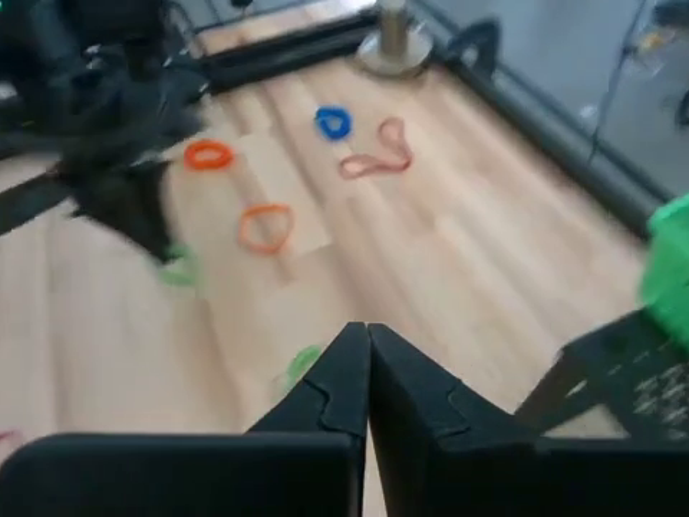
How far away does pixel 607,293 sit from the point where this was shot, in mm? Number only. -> 407
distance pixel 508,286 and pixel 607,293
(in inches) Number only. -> 3.3
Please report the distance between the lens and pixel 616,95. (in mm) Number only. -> 1938
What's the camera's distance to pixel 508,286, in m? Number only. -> 0.416
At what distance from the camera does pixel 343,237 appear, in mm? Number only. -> 459
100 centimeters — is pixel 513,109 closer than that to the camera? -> yes
